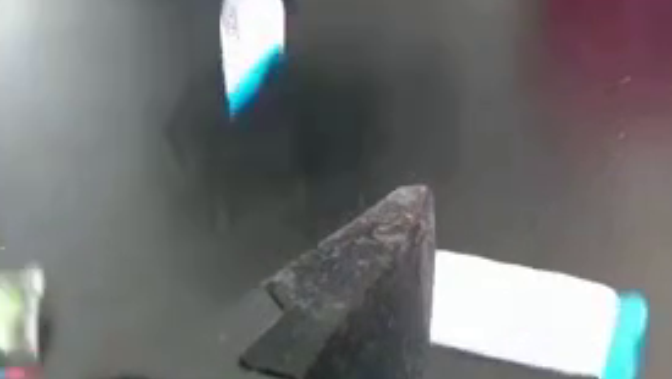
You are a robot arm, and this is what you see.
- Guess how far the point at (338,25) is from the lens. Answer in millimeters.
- 402 millimeters
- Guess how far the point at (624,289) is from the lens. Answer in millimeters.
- 292 millimeters
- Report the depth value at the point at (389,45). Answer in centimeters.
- 38.7 centimeters
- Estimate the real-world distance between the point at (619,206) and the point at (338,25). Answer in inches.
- 6.7 inches
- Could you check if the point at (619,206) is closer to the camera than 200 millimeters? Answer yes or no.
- no
